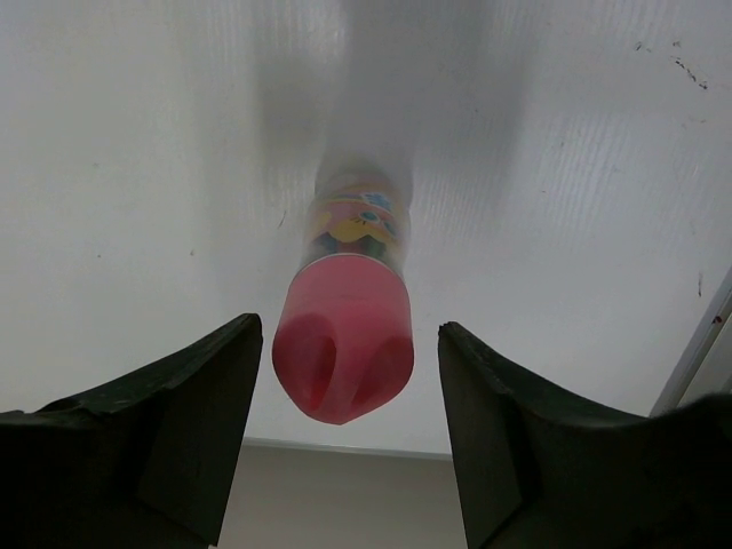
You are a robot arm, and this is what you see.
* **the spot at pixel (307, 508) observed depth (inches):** 13.2
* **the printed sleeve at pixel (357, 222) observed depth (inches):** 6.6
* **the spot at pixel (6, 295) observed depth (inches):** 10.7
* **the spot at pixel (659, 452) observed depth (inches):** 1.7
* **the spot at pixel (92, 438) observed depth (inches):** 2.4
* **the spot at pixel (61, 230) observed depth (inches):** 9.7
